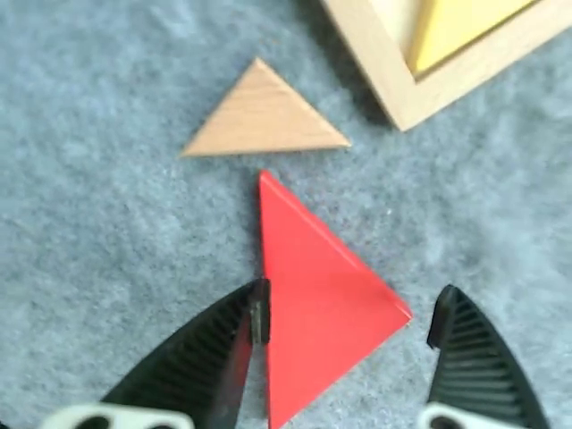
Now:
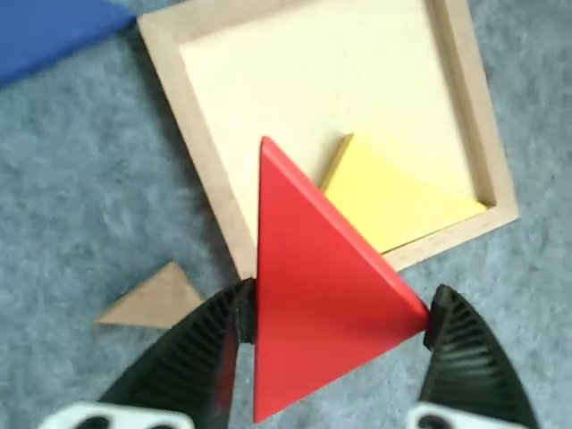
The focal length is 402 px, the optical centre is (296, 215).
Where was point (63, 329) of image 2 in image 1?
[154, 177]
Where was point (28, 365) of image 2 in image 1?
[129, 225]
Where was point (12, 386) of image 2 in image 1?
[120, 252]
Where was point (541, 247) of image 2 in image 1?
out of view
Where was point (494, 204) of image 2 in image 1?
out of view
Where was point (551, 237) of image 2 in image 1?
out of view
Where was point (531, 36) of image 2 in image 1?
out of view
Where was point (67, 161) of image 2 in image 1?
out of view
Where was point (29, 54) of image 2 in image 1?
out of view
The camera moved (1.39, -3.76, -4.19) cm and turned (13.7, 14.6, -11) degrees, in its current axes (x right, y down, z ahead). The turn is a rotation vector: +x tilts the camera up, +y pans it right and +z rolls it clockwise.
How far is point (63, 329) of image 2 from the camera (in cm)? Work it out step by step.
In image 1: (154, 177)
Lens distortion: small
Without the rotation = (154, 177) rotated by (-13.7, -14.6, 11) degrees = (27, 234)
Shift in y = 234 − 329 = -95 px
Pixels from centre = 234 − 215 = 19 px
Depth = (focal length × move down − pixels from centre × move ahead) ÷ shift = (402 × (-3.76) − 19 × (-4.19)) ÷ (-95) = (-1511.52 − (-79.61)) ÷ (-95) = -1431.91 ÷ (-95) = 15.1 cm
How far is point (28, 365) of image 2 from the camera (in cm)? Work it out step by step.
In image 1: (129, 225)
Lens distortion: small
Without the rotation = (129, 225) rotated by (-13.7, -14.6, 11) degrees = (-24, 283)
Shift in y = 283 − 365 = -82 px
Pixels from centre = 283 − 215 = 68 px
Depth = (focal length × move down − pixels from centre × move ahead) ÷ shift = (402 × (-3.76) − 68 × (-4.19)) ÷ (-82) = (-1511.52 − (-284.92)) ÷ (-82) = -1226.6 ÷ (-82) = 15.0 cm
